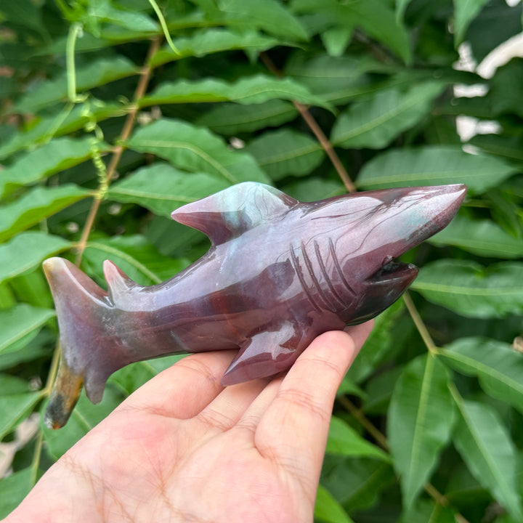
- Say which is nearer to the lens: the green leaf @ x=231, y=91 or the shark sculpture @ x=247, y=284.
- The shark sculpture
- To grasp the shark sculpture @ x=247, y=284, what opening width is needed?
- Around 7.8 cm
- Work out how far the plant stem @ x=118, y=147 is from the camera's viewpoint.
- Around 38.9 cm
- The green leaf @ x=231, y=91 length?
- Around 8.8 cm
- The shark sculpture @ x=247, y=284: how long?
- Around 17.7 cm
